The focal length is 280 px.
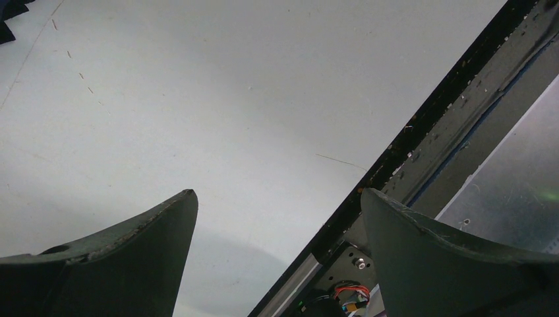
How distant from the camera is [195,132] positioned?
0.825 feet

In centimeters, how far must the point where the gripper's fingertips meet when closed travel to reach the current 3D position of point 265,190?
15.0

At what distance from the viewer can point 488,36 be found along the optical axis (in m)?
0.334

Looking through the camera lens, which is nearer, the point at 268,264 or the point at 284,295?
the point at 268,264

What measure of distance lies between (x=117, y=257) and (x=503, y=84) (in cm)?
45.6

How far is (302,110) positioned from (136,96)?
0.486 feet

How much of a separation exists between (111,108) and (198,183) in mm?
96

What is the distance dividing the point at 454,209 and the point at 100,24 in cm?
47.2

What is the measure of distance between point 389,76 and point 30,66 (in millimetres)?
310

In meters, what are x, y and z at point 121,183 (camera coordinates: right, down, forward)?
(-0.139, 0.021, 0.245)

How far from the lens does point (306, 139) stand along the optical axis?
0.964 feet

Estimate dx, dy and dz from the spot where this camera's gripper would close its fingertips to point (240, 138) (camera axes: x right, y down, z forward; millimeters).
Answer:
(-37, -38, 119)

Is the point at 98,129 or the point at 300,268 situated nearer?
the point at 98,129

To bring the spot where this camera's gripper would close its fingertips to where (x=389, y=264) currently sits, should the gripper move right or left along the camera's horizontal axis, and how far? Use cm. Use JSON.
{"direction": "right", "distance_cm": 4.5}

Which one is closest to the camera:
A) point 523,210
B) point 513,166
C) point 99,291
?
point 99,291

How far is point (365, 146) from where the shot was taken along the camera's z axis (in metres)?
0.323

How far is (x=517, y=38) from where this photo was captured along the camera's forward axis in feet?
1.135

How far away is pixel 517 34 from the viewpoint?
0.343m

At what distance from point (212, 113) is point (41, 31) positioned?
0.127m

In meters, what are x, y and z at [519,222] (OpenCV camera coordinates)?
(0.417, 0.112, 0.492)

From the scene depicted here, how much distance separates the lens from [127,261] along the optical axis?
0.082 meters

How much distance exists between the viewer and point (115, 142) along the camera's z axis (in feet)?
0.760

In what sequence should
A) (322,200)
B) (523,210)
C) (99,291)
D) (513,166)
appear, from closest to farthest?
1. (99,291)
2. (322,200)
3. (513,166)
4. (523,210)

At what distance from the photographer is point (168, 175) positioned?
0.257 meters

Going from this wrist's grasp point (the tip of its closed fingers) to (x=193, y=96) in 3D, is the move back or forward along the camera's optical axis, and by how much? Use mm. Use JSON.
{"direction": "forward", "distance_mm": 91}

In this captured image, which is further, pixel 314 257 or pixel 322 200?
pixel 314 257

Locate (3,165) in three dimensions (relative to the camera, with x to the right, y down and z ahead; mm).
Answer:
(-208, 5, 211)
